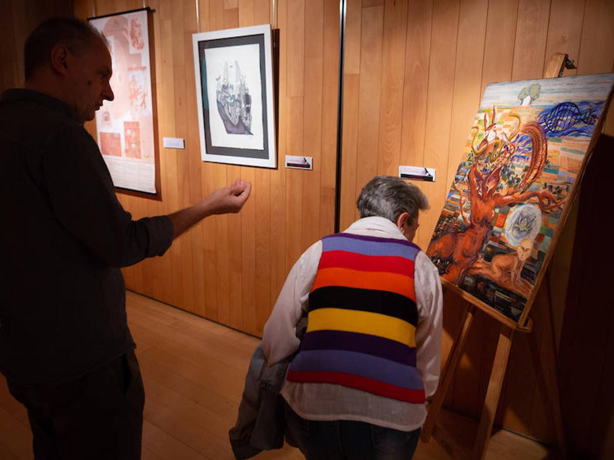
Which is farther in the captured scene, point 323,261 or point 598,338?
point 598,338

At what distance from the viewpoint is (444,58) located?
2245 millimetres

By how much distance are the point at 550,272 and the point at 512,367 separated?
1.73ft

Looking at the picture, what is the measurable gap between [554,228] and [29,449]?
247cm

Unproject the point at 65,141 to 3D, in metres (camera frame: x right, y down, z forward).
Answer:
(-0.58, -0.21, 1.14)

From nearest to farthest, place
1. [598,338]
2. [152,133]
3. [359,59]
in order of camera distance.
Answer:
[598,338]
[359,59]
[152,133]

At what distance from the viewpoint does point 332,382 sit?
1.31 meters

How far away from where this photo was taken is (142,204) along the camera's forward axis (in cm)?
391

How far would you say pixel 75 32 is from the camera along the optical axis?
1245mm

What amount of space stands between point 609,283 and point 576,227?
0.89ft

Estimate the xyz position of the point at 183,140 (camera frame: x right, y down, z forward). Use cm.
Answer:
(-91, -66, 345)

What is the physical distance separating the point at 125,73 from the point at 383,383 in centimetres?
331

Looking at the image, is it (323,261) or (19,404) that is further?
(19,404)

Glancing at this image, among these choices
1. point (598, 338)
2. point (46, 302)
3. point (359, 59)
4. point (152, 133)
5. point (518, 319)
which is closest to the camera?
point (46, 302)

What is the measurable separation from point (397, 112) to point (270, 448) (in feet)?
5.69

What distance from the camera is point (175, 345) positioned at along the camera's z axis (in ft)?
10.6

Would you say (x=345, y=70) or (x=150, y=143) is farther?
(x=150, y=143)

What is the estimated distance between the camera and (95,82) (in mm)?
1316

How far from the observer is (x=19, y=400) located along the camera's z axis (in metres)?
1.35

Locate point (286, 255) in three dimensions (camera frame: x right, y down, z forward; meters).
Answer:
(-0.13, 0.17, 3.08)

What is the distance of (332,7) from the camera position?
2575mm

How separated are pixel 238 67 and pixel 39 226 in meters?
2.05

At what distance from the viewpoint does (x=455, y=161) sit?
7.51 feet
